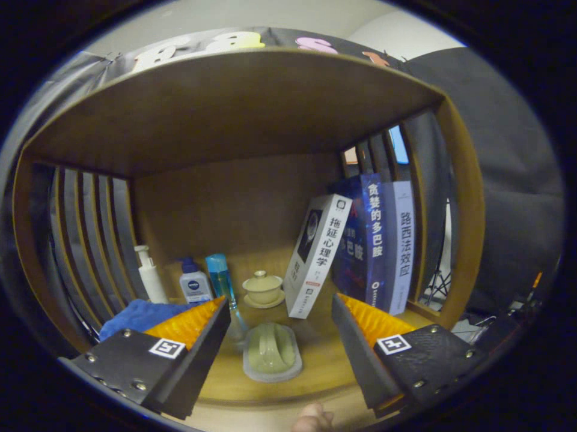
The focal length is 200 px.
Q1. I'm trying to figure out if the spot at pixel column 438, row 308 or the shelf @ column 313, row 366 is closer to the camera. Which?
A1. the shelf @ column 313, row 366

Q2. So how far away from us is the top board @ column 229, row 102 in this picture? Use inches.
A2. 7.0 in

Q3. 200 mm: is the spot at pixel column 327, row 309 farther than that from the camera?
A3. yep

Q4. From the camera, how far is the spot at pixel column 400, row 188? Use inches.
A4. 9.7 in

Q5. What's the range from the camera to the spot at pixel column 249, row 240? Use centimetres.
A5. 44.6 cm

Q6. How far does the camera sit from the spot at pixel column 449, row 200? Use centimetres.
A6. 76.6 cm

